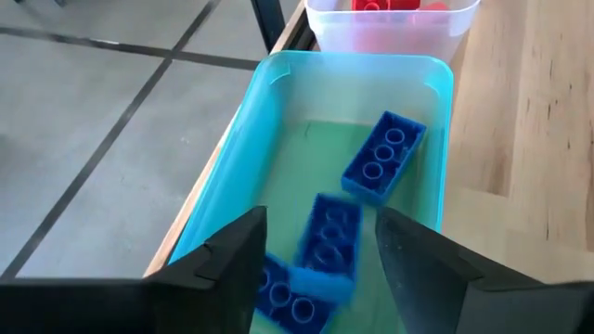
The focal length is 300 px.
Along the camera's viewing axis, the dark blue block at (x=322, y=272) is 16.9 cm out.
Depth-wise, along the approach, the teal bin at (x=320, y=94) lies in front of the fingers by 15.3 cm.
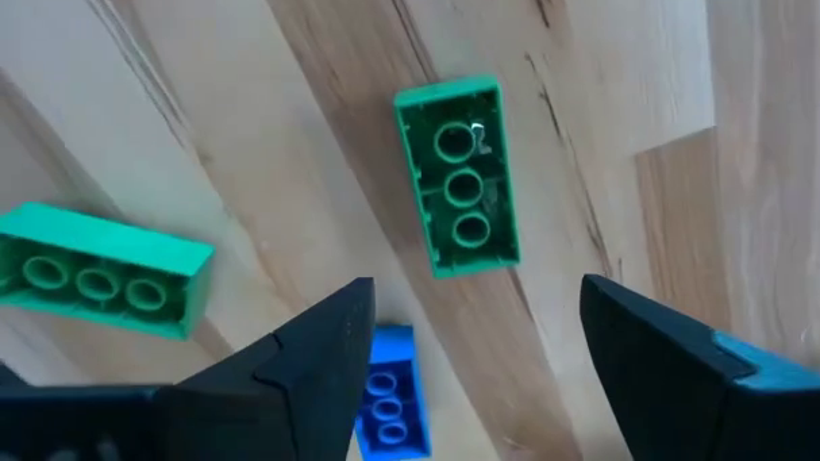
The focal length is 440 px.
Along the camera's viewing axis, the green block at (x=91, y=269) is 15.1 cm out.
